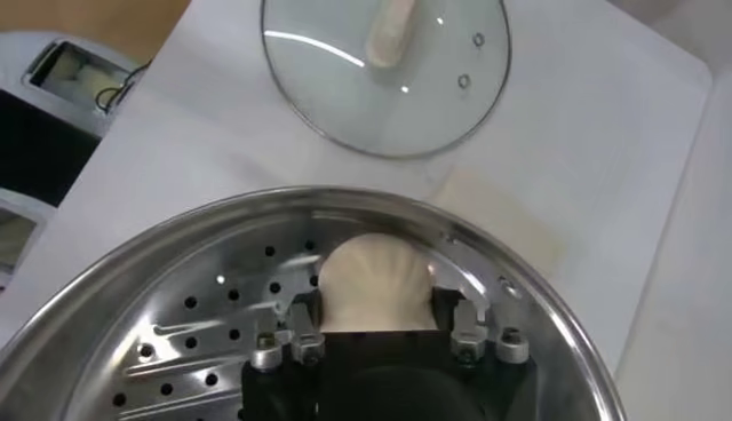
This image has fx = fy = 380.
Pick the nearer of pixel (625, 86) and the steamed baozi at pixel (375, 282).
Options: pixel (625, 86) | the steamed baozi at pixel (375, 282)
the steamed baozi at pixel (375, 282)
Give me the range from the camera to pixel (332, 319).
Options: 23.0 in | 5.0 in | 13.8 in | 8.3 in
8.3 in
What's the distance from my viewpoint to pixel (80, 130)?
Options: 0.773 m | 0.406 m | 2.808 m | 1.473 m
0.773 m
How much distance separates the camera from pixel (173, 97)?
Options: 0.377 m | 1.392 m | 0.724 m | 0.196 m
0.377 m
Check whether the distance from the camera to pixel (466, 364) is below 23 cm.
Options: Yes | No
Yes
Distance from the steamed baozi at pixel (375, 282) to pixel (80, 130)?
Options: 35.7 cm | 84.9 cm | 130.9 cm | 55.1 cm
84.9 cm
